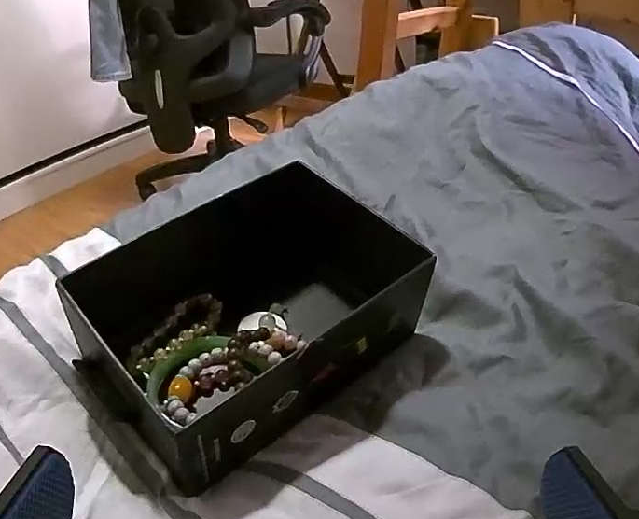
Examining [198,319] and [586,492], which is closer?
[586,492]

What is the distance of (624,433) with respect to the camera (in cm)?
26.5

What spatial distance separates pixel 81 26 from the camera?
1.948 metres

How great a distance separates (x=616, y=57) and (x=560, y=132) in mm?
200

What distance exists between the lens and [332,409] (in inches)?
11.96

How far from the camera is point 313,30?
5.542 feet

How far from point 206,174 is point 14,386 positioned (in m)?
0.245

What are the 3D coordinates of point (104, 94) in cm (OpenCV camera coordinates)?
(-85.3, -66.7, 212.7)

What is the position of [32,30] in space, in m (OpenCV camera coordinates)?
(-1.032, -0.847, 1.792)

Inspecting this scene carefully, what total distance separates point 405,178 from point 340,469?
0.276m

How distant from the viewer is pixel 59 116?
6.586ft

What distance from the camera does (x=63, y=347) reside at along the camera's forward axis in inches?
11.98

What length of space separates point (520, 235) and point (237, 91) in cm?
122.2

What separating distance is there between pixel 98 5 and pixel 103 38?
9.2cm

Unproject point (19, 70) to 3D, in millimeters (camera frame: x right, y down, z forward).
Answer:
(-1079, -701, 1810)

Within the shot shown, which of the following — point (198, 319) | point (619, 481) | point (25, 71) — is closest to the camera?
point (619, 481)

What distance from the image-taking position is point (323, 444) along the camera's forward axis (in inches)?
11.10

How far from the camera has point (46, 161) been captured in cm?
201.5

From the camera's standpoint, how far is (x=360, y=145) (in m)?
0.495

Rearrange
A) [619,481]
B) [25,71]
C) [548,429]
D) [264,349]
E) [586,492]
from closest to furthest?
[586,492]
[619,481]
[548,429]
[264,349]
[25,71]

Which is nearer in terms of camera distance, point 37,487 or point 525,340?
point 37,487

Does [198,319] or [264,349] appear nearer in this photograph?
[264,349]

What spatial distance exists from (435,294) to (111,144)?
2084 millimetres
